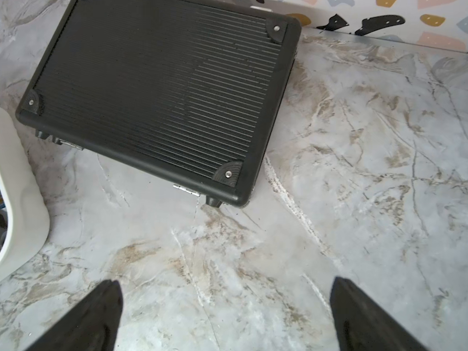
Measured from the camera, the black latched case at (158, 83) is 27.4 cm away.
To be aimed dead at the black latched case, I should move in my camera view up.
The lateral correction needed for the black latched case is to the left.
